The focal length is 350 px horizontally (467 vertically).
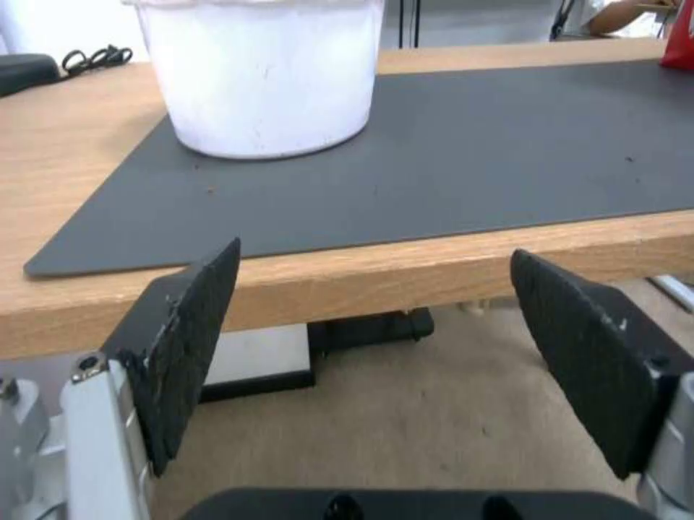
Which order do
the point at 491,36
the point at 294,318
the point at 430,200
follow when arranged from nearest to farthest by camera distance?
1. the point at 294,318
2. the point at 430,200
3. the point at 491,36

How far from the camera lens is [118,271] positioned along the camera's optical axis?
196 millimetres

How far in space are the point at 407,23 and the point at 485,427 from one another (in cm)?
259.4

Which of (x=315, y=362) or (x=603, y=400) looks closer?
(x=603, y=400)

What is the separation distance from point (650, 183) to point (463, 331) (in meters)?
1.107

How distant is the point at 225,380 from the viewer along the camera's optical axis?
1144 mm

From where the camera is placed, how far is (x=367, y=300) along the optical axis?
7.72 inches

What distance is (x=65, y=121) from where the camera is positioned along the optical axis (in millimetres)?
415

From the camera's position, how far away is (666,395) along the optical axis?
7.2 centimetres

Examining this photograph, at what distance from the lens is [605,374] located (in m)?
0.084

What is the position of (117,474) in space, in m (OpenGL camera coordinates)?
(-0.039, -0.027, -0.060)

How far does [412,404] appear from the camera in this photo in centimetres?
109.9

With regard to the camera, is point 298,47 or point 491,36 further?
point 491,36

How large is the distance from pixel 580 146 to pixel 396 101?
207 millimetres

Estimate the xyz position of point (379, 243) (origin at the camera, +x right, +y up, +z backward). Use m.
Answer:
(0.020, 0.008, -0.210)

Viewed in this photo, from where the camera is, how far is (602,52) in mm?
682

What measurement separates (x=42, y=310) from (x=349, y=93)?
9.62 inches

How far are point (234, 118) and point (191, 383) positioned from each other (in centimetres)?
22.5

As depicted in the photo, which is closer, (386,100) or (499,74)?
(386,100)

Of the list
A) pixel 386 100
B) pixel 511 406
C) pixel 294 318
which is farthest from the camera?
pixel 511 406

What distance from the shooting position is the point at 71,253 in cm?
20.6

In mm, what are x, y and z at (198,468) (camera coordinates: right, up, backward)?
(-416, -436, -982)

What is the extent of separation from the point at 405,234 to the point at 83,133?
376 mm
